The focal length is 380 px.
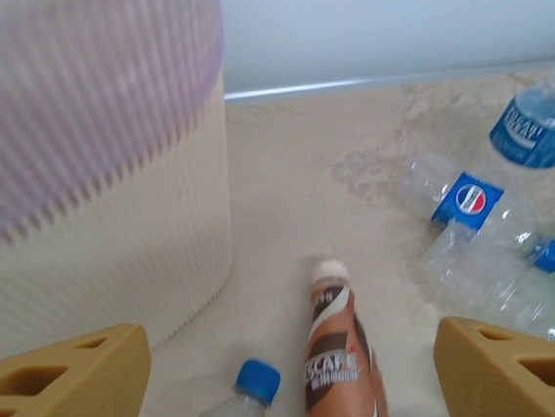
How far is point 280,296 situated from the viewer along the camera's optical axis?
0.351 metres

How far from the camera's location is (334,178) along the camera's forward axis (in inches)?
17.08

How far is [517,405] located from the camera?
0.204 feet

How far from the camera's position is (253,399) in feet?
0.873

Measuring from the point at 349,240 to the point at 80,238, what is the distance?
0.267 meters

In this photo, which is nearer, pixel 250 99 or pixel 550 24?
pixel 250 99

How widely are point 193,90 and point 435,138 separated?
383 mm

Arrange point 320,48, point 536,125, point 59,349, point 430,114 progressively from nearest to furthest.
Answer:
point 59,349 → point 536,125 → point 430,114 → point 320,48

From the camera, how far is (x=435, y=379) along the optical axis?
307mm

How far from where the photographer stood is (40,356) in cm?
7.6

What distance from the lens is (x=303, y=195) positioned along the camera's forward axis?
420 millimetres

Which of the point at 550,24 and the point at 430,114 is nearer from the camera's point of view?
the point at 430,114

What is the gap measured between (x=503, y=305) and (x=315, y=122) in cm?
29.4

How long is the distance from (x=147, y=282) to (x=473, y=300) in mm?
282

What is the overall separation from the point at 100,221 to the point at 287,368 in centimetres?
20.6

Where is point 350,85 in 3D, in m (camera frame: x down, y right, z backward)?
(-0.183, 0.108, -0.559)

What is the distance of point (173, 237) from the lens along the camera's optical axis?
0.760 ft

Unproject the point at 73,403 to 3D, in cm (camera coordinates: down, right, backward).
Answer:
(3.3, -3.5, -6.6)

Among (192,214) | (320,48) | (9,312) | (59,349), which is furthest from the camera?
(320,48)

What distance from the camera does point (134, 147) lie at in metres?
0.164

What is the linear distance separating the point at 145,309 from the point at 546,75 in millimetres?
628

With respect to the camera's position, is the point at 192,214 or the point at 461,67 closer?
the point at 192,214

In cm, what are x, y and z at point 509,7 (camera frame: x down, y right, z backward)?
(-31.2, 36.1, -57.0)
